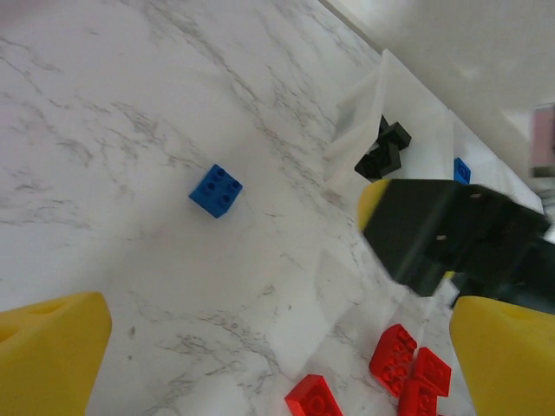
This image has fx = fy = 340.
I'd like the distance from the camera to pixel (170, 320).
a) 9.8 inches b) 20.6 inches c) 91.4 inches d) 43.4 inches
a
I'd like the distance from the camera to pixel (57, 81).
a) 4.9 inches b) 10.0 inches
b
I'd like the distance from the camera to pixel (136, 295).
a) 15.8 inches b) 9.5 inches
b
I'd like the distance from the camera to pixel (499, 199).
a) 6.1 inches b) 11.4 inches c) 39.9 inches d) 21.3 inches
a
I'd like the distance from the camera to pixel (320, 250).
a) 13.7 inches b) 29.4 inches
a
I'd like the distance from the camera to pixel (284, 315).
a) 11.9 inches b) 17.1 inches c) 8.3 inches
a
